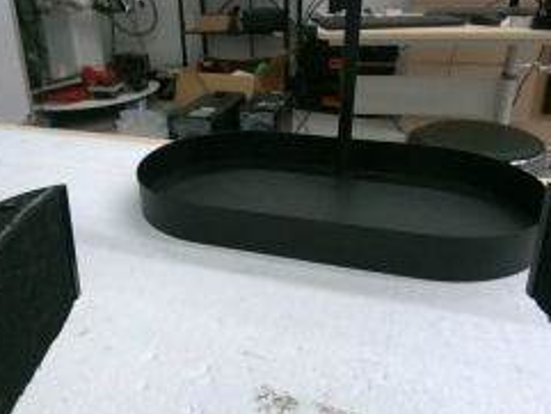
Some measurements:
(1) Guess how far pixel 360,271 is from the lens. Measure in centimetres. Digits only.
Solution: 30.6
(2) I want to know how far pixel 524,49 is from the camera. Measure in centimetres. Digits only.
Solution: 220.8
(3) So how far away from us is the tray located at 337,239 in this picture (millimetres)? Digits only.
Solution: 301
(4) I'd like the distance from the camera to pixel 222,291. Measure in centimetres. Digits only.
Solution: 28.6
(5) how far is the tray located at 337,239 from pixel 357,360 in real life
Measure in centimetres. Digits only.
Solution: 8.2
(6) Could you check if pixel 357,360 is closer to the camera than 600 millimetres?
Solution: yes
